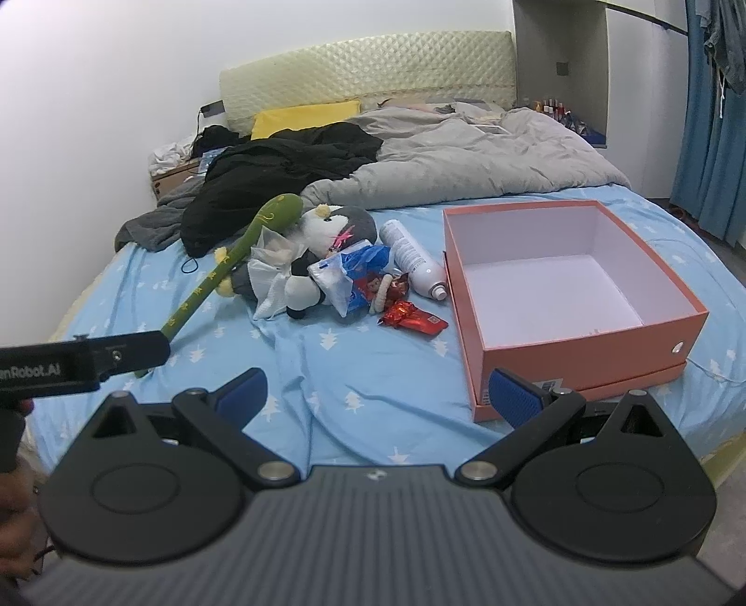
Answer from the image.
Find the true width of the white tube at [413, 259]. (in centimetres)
5.2 centimetres.
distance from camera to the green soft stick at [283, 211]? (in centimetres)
59.7 centimetres.
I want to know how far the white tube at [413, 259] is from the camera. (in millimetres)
588 millimetres.
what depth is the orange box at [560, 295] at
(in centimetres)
52.6 centimetres.
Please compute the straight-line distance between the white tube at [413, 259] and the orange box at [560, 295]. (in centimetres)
26.2 centimetres.
